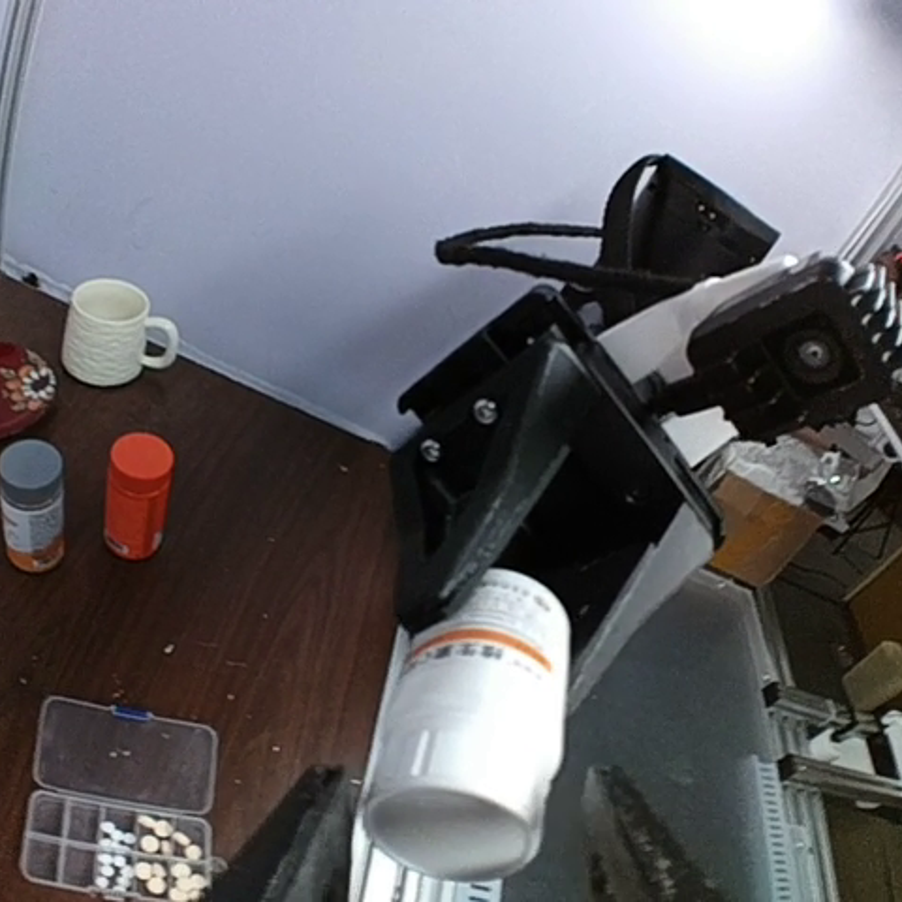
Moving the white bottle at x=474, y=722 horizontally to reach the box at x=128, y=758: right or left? left
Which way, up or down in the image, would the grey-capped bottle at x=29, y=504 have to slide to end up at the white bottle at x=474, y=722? down
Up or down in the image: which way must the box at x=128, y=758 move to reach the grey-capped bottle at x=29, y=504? up
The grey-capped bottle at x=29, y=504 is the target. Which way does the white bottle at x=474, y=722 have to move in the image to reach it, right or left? left
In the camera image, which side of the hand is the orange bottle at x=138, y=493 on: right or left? left
